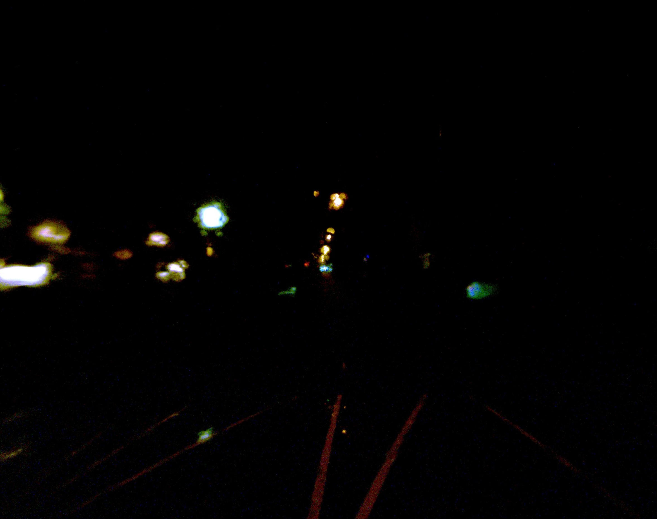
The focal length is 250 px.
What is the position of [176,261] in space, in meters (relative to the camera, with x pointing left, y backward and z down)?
(5.86, -9.74, 0.09)

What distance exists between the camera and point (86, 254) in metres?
8.43

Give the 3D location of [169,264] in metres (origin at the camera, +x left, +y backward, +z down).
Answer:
(6.02, -9.57, 0.20)

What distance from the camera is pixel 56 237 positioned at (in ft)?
25.0

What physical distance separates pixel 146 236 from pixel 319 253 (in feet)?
161

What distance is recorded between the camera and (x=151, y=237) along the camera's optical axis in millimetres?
9110

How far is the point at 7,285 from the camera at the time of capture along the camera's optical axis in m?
6.95

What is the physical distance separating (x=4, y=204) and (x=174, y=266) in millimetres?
4183

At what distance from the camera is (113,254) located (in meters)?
8.89

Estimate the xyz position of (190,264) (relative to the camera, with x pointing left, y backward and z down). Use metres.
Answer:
(5.62, -10.26, 0.23)

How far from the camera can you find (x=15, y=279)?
7.03 m

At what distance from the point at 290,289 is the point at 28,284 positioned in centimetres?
869

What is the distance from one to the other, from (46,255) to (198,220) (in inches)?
171

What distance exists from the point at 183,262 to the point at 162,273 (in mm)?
2150

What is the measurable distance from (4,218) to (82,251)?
5.66ft

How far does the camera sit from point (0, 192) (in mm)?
7000

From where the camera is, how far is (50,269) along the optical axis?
7.55m

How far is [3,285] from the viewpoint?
6.89 metres
